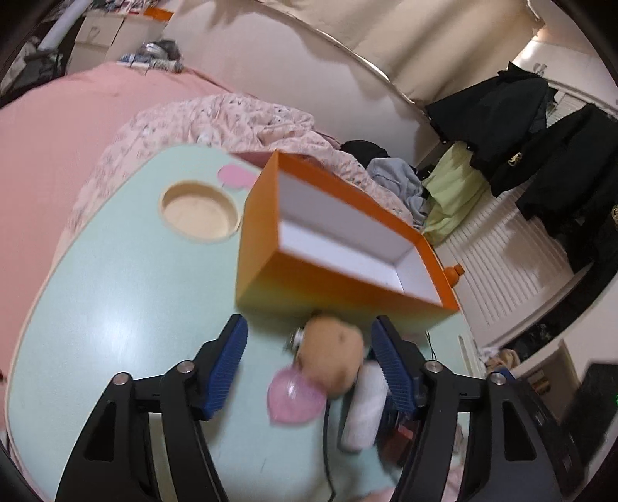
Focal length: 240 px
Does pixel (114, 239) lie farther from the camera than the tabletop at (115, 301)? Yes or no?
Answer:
yes
